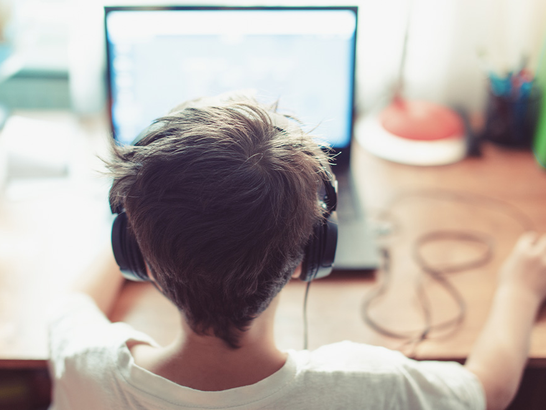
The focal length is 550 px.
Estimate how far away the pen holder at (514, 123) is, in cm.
122.7
